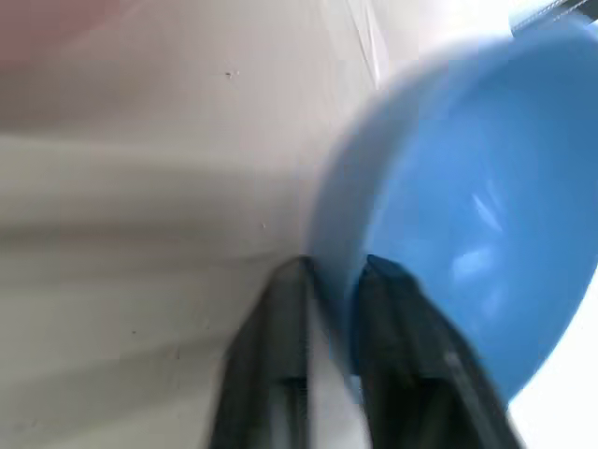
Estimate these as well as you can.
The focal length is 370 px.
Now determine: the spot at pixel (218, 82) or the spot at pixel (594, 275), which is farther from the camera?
the spot at pixel (594, 275)
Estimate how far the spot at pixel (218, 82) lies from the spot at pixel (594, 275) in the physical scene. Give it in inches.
~7.1 inches
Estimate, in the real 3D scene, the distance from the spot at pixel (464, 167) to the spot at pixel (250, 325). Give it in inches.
~4.1 inches
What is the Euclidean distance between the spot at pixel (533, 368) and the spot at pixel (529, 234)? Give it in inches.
~2.5 inches
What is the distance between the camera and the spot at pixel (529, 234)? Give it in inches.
~6.2 inches
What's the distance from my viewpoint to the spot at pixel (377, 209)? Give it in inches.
~3.2 inches
